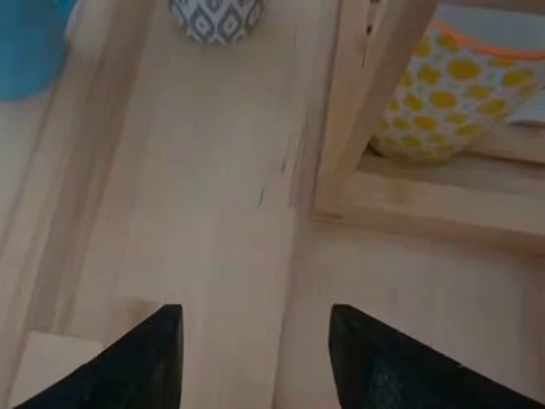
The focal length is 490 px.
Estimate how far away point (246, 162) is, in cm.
29.0
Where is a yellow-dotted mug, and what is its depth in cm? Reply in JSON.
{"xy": [484, 77], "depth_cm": 18.8}
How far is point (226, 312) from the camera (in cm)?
26.2
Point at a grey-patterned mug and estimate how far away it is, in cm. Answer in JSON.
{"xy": [214, 0], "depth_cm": 27.9}
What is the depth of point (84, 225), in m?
0.281
